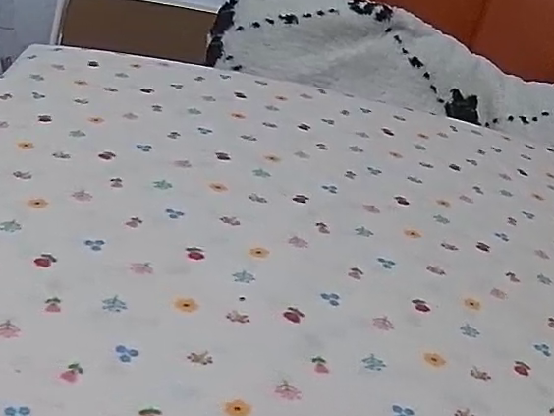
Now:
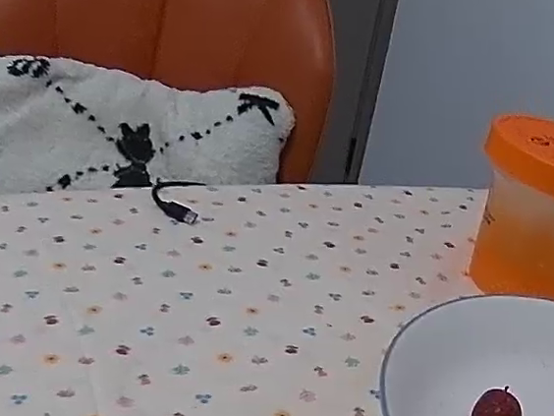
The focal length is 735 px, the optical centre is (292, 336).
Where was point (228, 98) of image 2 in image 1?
[553, 92]
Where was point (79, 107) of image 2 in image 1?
[415, 61]
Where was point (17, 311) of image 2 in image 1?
[522, 227]
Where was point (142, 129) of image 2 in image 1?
[471, 99]
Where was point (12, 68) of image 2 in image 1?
[353, 4]
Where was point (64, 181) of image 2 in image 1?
hidden
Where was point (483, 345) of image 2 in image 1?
out of view
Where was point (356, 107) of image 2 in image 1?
out of view
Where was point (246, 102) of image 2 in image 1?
out of view
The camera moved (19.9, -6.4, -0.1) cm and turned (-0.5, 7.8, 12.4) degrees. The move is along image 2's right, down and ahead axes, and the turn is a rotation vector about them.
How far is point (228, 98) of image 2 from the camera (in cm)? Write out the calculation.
In image 1: (553, 92)
Lens distortion: too large to triangulate
Depth: about 79.9 cm
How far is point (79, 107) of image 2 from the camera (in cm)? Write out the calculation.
In image 1: (415, 61)
Lens distortion: too large to triangulate
Depth: about 76.3 cm
